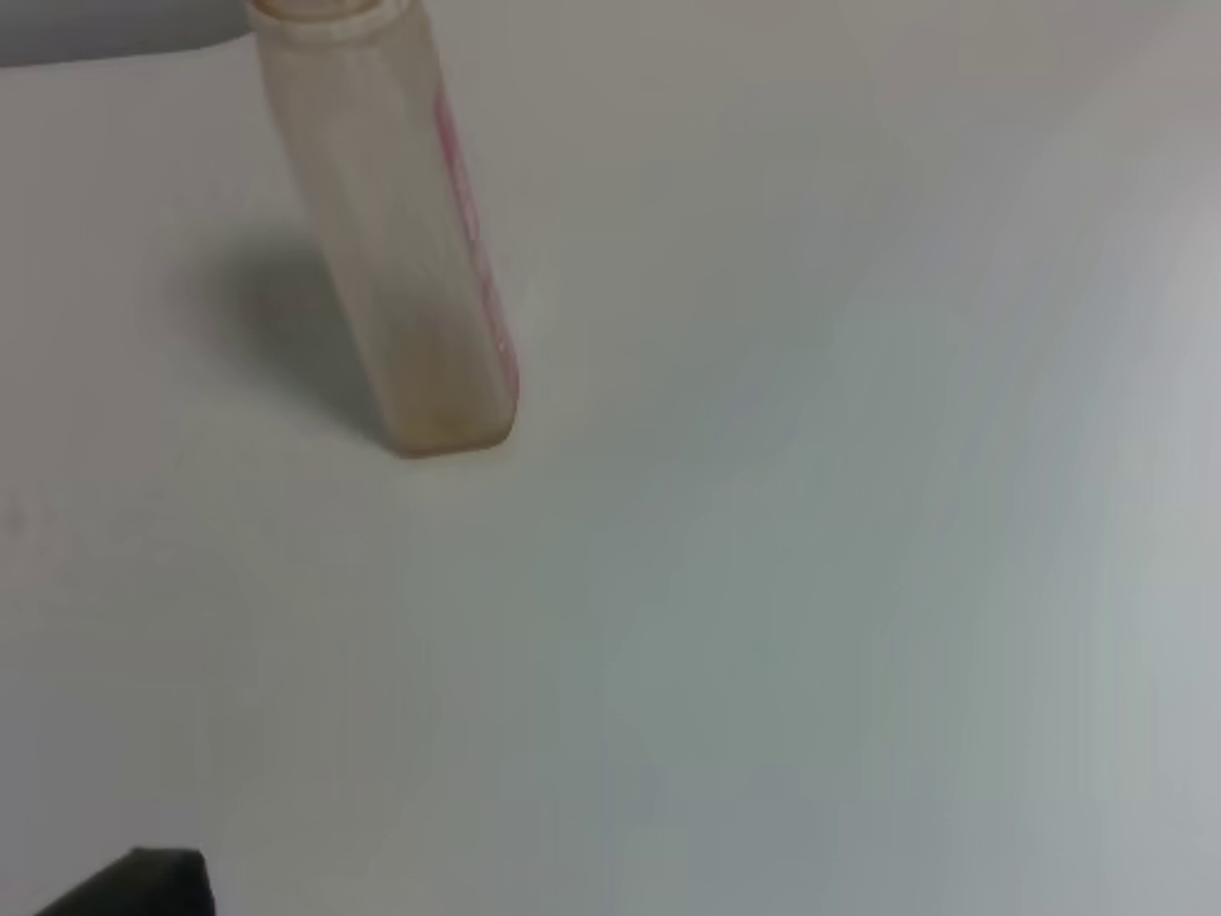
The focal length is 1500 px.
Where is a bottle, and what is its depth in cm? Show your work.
Pixel: (398, 238)
Opposite edges: (319, 236), (471, 197)
Apparent span = sqrt((471 - 319)**2 + (236 - 197)**2) = 157 px
Actual span ~ 4.2 cm
Distance from the camera = focal length * actual span / apparent span = 1500 * 4.2 / 157 = 40.1 cm
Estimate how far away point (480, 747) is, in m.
0.399
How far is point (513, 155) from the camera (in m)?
0.561
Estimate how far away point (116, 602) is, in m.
0.432
